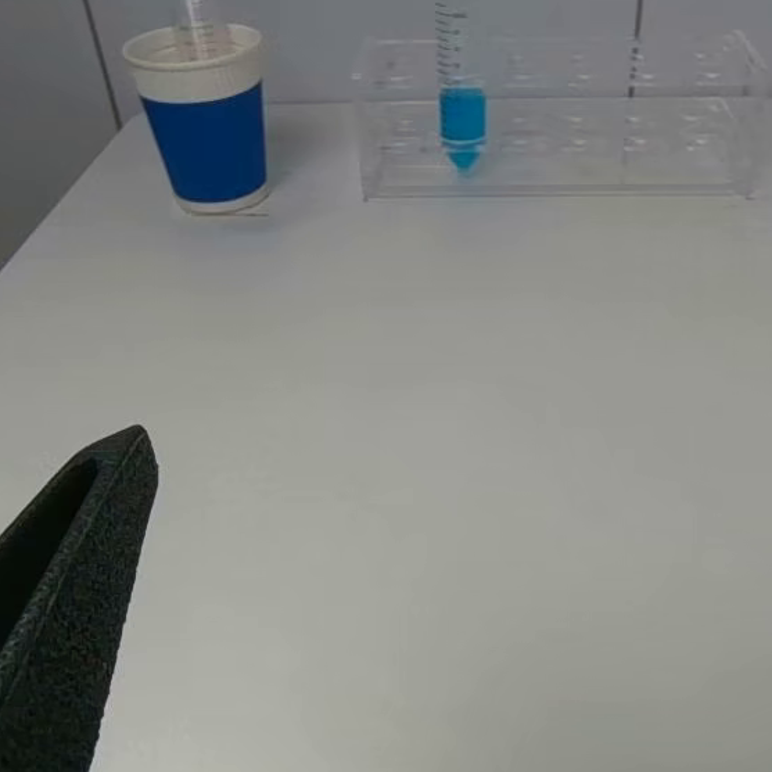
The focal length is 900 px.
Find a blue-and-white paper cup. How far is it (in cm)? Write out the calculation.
Location: (201, 93)
Opposite edges: (193, 61), (200, 212)
Apparent size = √((200 - 193)² + (212 - 61)²) = 151 px
True size ≈ 8.7 cm
Depth = focal length × true size / apparent size = 900 × 8.7 / 151 = 51.9 cm
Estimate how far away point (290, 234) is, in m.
0.523
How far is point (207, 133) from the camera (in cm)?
51.0
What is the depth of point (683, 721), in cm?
27.4
